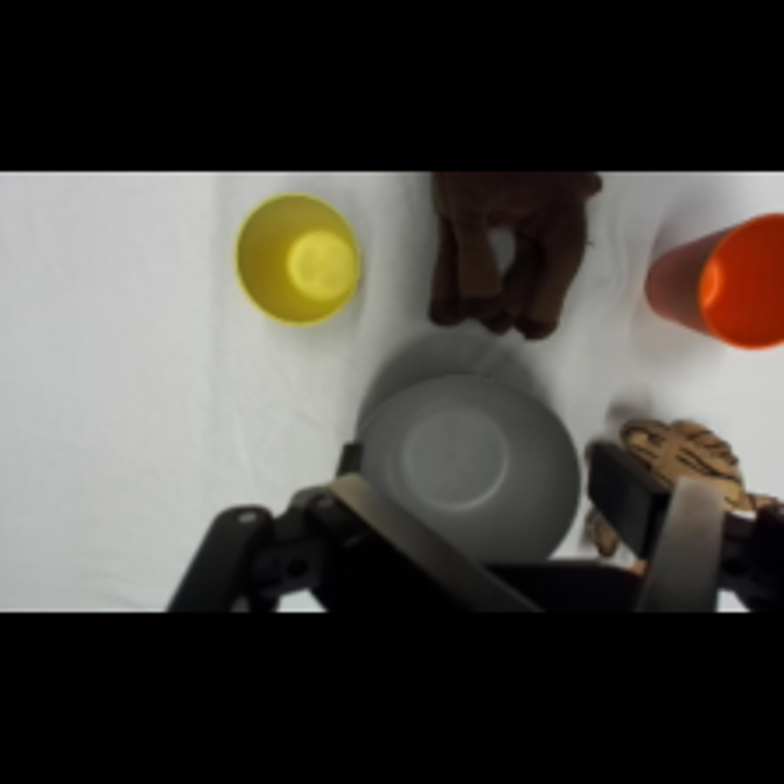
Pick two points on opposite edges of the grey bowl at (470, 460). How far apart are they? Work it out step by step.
Actual size ≈ 17.0 cm
Edges: (394, 396), (566, 528)
Size in pixels = √((566 - 394)² + (528 - 396)²) = 217 px
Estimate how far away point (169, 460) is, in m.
0.380
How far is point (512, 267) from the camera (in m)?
0.322
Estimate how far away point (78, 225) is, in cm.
33.6
